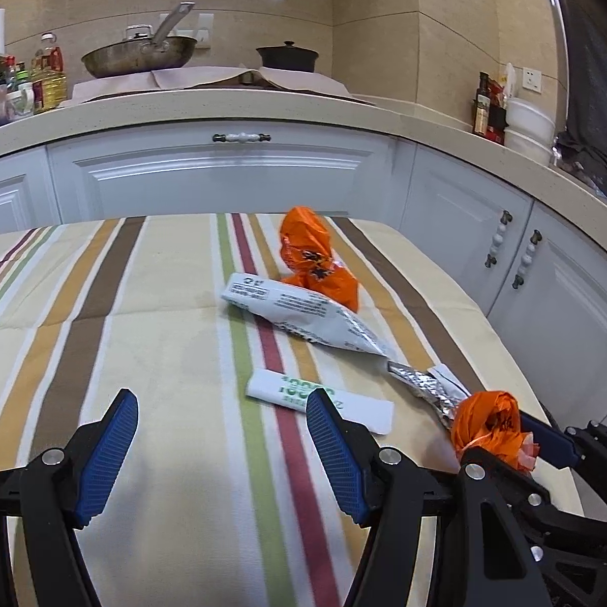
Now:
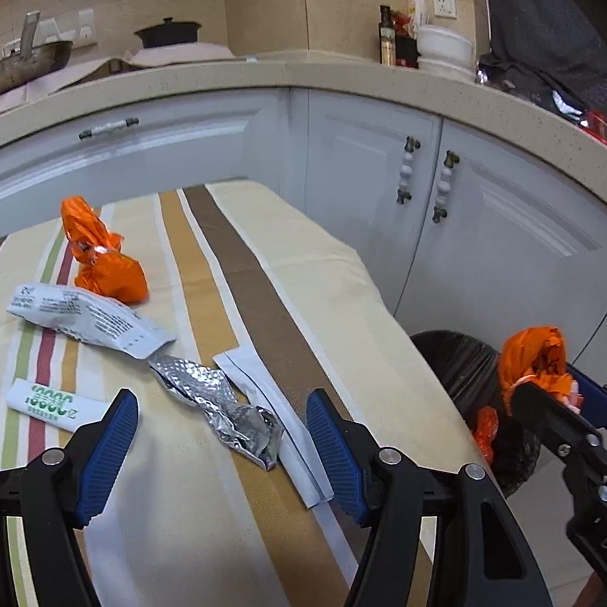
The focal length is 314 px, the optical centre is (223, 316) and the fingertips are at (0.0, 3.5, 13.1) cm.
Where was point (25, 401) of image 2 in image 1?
[279, 391]
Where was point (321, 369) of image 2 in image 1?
[483, 387]
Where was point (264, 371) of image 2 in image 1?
[460, 384]
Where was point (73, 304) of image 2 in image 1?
[320, 306]
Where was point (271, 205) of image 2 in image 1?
[413, 253]
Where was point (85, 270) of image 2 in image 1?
[302, 276]
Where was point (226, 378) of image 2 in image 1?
[441, 386]
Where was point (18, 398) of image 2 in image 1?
[266, 387]
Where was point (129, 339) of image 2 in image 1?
[381, 346]
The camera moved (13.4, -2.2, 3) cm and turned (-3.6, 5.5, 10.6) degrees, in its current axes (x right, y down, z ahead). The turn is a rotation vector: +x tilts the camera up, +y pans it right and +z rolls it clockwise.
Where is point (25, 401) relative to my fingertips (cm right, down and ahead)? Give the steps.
Same point in image 1: (279, 391)
Lens distortion: too large to triangulate
Depth by eye ~ 14.8 cm
Right of the camera ~ -11.3 cm
Down from the camera ~ 4.9 cm
From the fingertips = (right, down, depth) - fingertips = (-11.3, 4.9, 14.8) - (0.0, 3.5, 13.1) = (-11.3, 1.4, 1.7) cm
Between the fingers? no
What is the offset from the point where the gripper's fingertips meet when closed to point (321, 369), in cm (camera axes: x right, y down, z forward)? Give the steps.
Same point in image 1: (483, 387)
Lens distortion: too large to triangulate
Depth by eye ~ 16.5 cm
Right of the camera ~ 5.3 cm
Down from the camera ~ 2.9 cm
From the fingertips = (right, down, depth) - fingertips = (5.3, 2.9, 16.5) - (0.0, 3.5, 13.1) = (5.3, -0.6, 3.4) cm
Between the fingers? no
